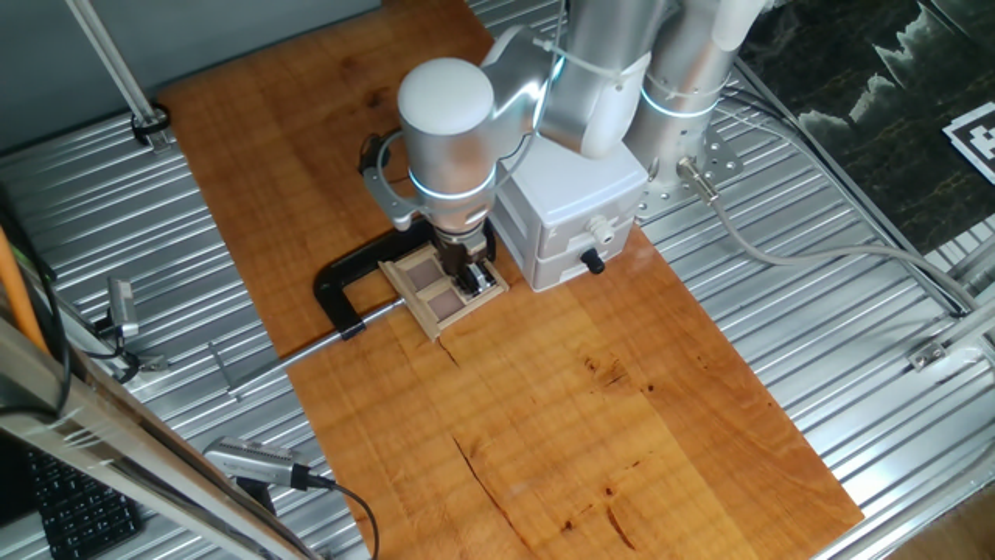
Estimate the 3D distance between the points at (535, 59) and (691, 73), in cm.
35.5
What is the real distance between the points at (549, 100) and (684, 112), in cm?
40.1
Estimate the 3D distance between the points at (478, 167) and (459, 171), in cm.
2.3
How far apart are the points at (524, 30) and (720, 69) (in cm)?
36.6
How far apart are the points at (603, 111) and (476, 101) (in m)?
0.138
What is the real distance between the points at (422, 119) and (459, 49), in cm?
7.7
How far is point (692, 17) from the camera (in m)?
0.939
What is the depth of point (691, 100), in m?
1.054
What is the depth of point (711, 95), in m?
1.058
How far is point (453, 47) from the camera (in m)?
0.690
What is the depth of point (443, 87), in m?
0.669
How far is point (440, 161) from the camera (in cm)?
74.0
